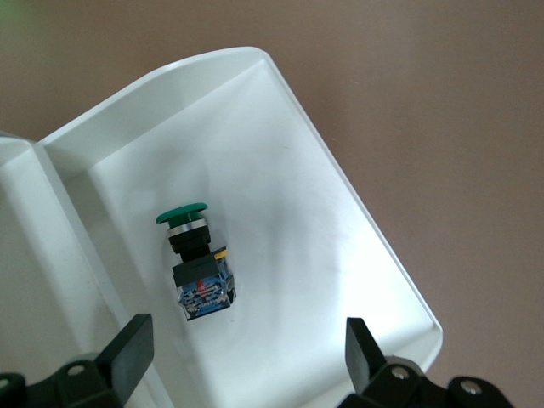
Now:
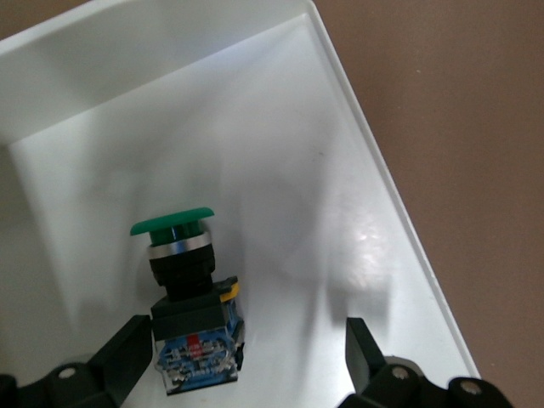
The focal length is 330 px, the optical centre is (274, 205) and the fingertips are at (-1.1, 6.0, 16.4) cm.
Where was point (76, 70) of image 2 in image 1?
[123, 121]
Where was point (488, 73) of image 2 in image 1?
[405, 76]
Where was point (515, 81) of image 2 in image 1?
[425, 79]
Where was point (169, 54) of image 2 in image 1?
[175, 103]
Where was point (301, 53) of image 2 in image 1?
[264, 86]
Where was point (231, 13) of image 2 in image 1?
[213, 71]
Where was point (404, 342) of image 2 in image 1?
[359, 280]
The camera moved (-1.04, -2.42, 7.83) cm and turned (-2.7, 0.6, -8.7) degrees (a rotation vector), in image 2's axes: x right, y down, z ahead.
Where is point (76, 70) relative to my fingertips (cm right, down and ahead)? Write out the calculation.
In image 1: (123, 121)
Lens distortion: small
Without the rotation = (123, 121) rotated by (2.7, -0.6, 8.7) degrees = (132, 81)
Shift in x = 132 - 76 = 56 px
Pixels from centre = 132 - 274 = -142 px
Depth = (focal length * move right - pixels from centre * move ahead) / shift = (330 * (-1.04) - (-142) * 7.83) / 56 = (-343.2 - (-1111.86)) / 56 = 768.66 / 56 = 13.7 cm
Right of the camera = (x - centre x) * depth / focal length = (76 - 274) * 13.7 / 330 = -8.2 cm
Down from the camera = (y - centre y) * depth / focal length = (70 - 205) * 13.7 / 330 = -5.6 cm
From the fingertips = (right, down, depth) - fingertips = (-8.2, -5.6, 13.7) - (-1.1, 6.0, 16.4) = (-7.1, -11.6, -2.7) cm
Between the fingers? no
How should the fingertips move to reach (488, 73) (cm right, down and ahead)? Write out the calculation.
In image 1: (405, 76)
Lens distortion: small
Without the rotation = (405, 76) rotated by (2.7, -0.6, 8.7) degrees = (423, 80)
Shift in x = 423 - 488 = -65 px
Pixels from centre = 423 - 274 = 149 px
Depth = (focal length * move right - pixels from centre * move ahead) / shift = (330 * (-1.04) - 149 * 7.83) / (-65) = (-343.2 - 1166.67) / (-65) = -1509.87 / (-65) = 23.2 cm
Right of the camera ~ 15.3 cm
Down from the camera ~ -9.4 cm
From the fingertips = (right, down, depth) - fingertips = (15.3, -9.4, 23.2) - (-1.1, 6.0, 16.4) = (16.4, -15.4, 6.8) cm
Between the fingers? no
